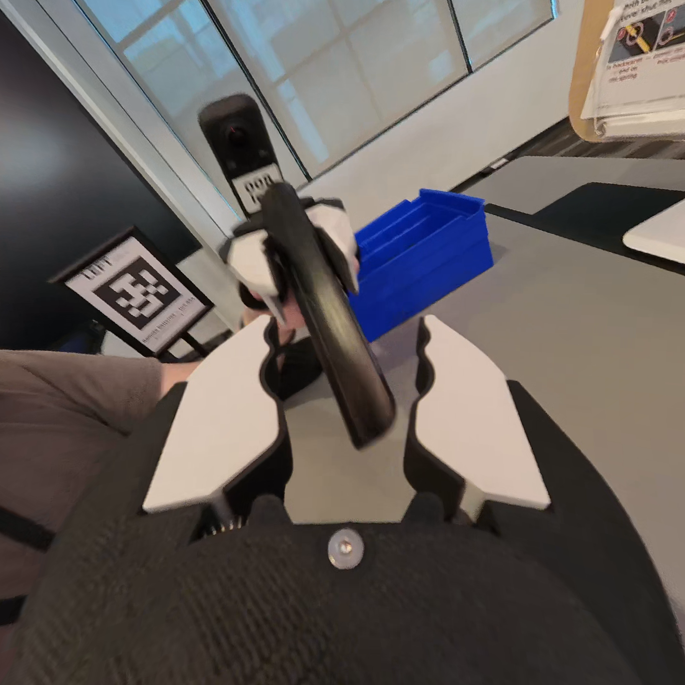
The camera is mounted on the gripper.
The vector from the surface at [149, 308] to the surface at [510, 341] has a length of 933mm.
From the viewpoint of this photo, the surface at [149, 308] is 900mm away.
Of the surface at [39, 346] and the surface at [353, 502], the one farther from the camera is the surface at [39, 346].
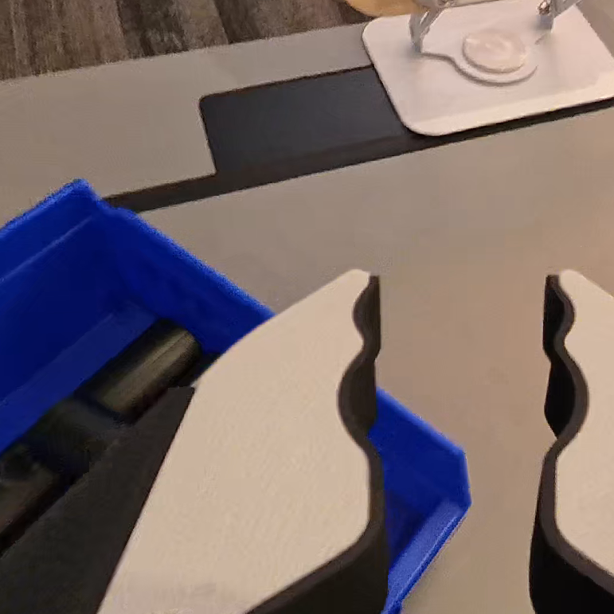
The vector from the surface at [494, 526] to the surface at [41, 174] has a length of 441mm.
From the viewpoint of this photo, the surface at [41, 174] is 578mm away.
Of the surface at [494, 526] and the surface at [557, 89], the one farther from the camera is the surface at [557, 89].
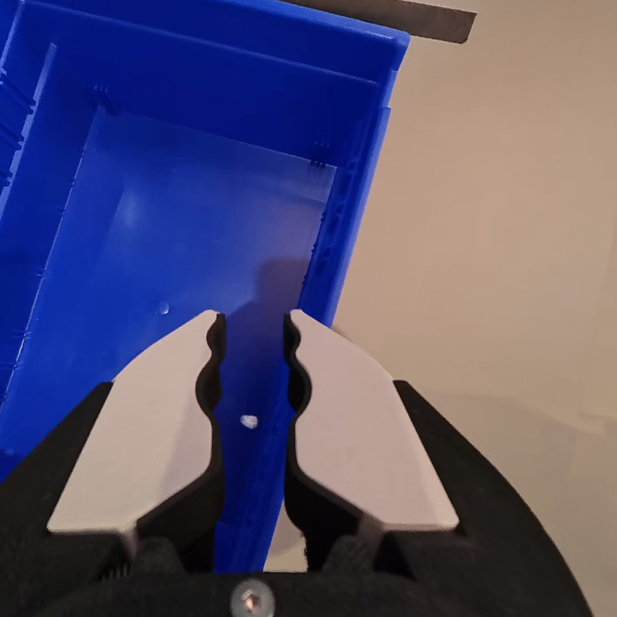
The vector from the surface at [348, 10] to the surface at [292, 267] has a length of 196mm.
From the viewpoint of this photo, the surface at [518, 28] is 312mm away.
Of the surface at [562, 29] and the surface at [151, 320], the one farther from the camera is the surface at [562, 29].
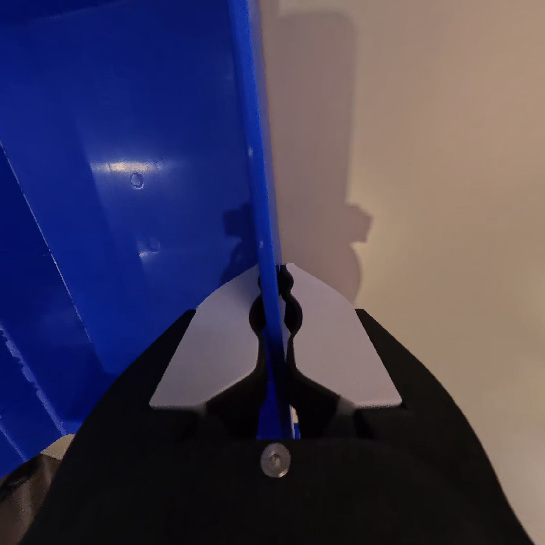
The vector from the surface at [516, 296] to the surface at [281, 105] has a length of 195mm.
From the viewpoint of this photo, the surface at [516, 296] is 166mm away.
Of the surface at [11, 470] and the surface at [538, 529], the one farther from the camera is the surface at [538, 529].
